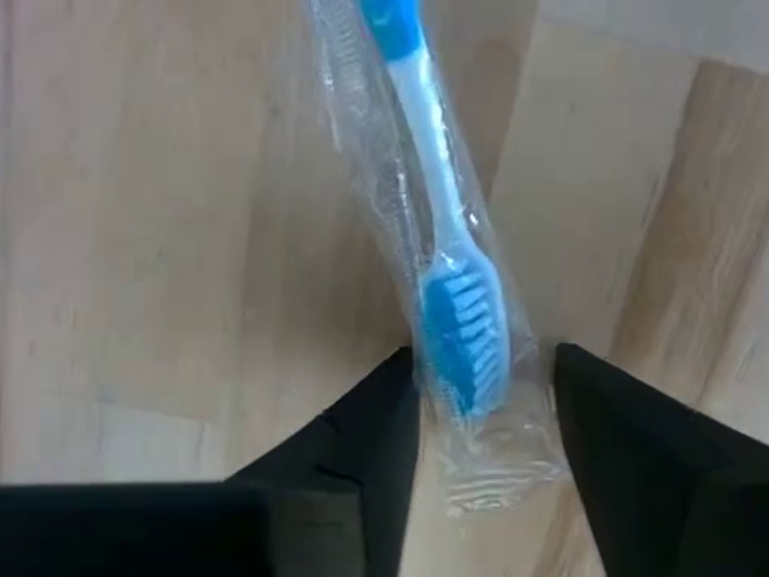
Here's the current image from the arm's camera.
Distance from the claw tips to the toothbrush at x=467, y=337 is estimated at 1 in.
